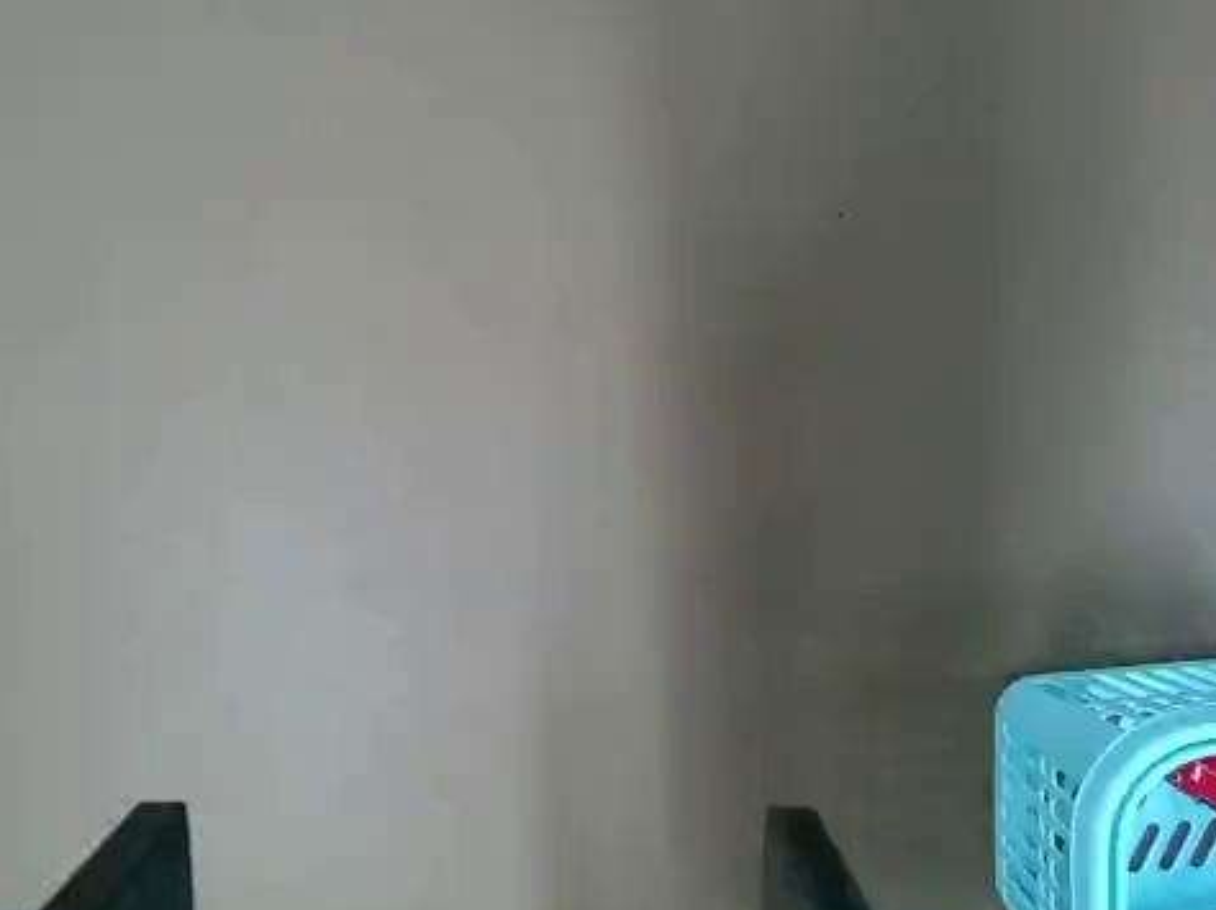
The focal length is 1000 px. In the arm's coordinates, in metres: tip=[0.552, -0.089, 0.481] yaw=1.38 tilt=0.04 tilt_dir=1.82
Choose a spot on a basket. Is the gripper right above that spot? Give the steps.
Basket: pixel (1104, 808)
Where the gripper would land: (511, 496)
Gap right in the picture ≈ 0.289 m
Gap up in the picture ≈ -0.137 m
Picture right, in the arm's axes = (cos(yaw), sin(yaw)) = (cos(1.38), sin(1.38)) = (0.190, 0.982)
Picture up, in the arm's axes = (-sin(yaw), cos(yaw)) = (-0.982, 0.190)
Move = gap right × picture right + gap up × picture up = 0.289 × (0.190, 0.982) + (-0.137) × (-0.982, 0.190) = (0.189, 0.258) m
New position = tip + move = (0.552, -0.089) + (0.189, 0.258) = (0.741, 0.169) m
Distance to move = √(0.189² + 0.258²) = 0.320 m
Lined up (within 0.02 m)? 0.320 ≥ 0.02, so no
